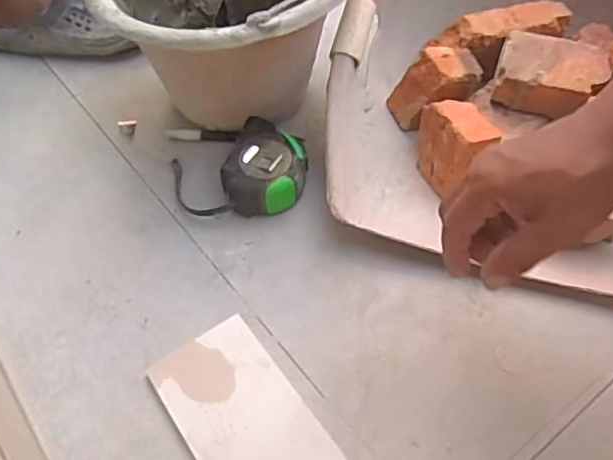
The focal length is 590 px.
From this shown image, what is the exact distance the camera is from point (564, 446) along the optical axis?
0.438 metres

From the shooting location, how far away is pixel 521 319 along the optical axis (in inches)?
19.71

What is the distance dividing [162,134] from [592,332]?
0.462 m

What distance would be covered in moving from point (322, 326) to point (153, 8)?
0.399m

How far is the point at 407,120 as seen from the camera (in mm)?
611

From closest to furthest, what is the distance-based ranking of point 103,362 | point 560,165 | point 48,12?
1. point 560,165
2. point 103,362
3. point 48,12

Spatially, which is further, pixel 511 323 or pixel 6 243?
pixel 6 243

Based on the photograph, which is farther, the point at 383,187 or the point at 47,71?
the point at 47,71

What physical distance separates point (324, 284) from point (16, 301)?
0.273 meters

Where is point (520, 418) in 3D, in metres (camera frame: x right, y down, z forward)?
(0.164, 0.144, 0.452)

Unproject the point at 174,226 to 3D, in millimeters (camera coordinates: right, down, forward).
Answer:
(-128, -3, 566)

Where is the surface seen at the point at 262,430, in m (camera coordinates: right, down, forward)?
(-0.033, 0.150, 0.439)

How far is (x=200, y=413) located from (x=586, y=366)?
1.016 ft

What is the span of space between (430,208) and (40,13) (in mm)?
530

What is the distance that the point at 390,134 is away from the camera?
23.97 inches

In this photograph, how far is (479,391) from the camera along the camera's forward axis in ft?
1.526

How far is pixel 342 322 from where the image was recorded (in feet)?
1.657

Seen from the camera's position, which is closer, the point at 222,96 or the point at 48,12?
the point at 222,96

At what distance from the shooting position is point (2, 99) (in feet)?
2.249

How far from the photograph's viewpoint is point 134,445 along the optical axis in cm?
44.2

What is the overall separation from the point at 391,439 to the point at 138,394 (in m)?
0.201

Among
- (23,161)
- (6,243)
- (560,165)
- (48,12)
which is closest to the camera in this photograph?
(560,165)

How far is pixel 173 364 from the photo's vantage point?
1.552ft
